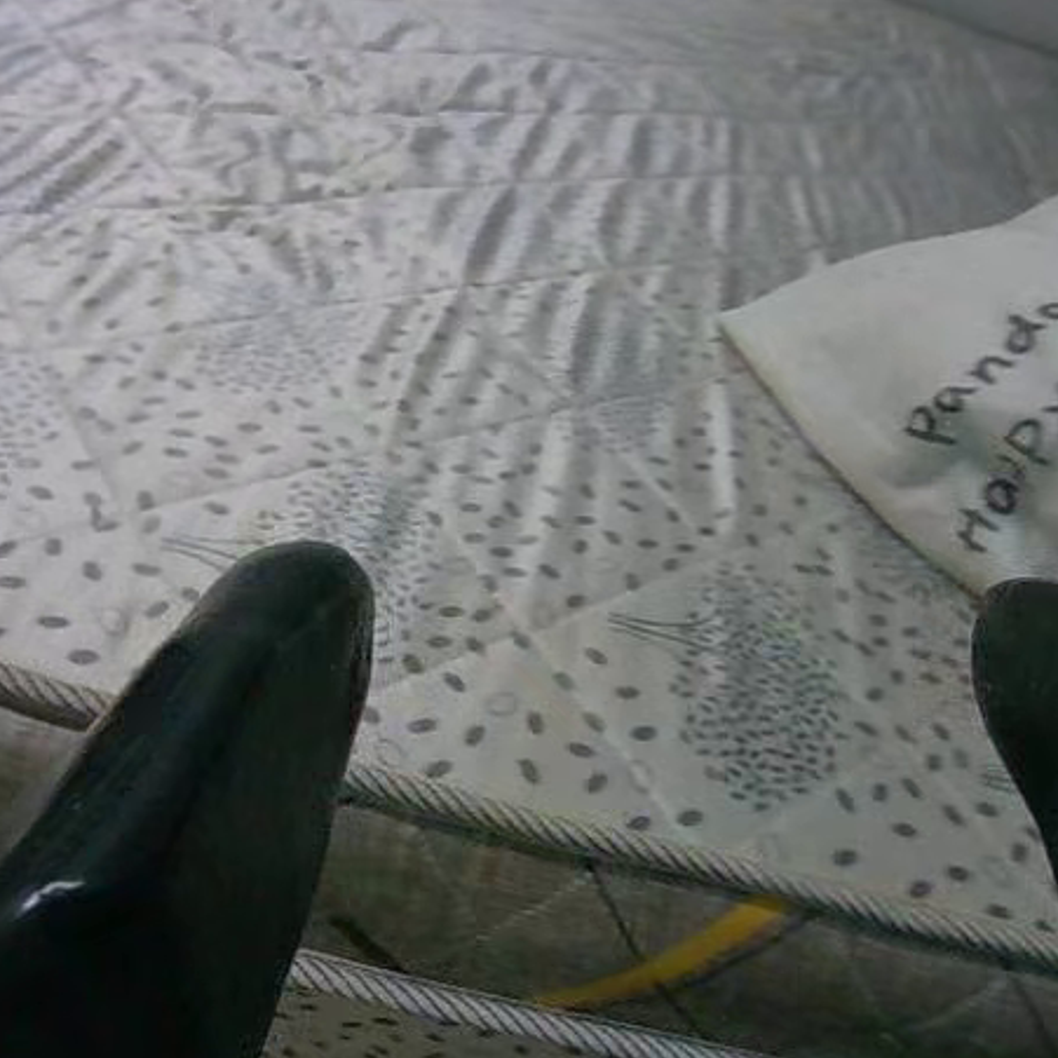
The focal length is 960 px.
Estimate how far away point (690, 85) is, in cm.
80.6
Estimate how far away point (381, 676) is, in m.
0.311
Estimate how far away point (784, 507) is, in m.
0.433
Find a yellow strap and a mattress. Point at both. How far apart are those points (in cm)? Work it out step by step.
Yellow strap: at (749, 920), depth: about 29.8 cm
Mattress: at (364, 266), depth: about 47.6 cm
Gap in the image plane: about 30.6 cm
Depth gap = 47.6 - 29.8 = 17.8 cm
Total distance = sqrt(gap in the image plane^2 + depth gap^2) = sqrt(30.6^2 + 17.8^2) = 35.4 cm
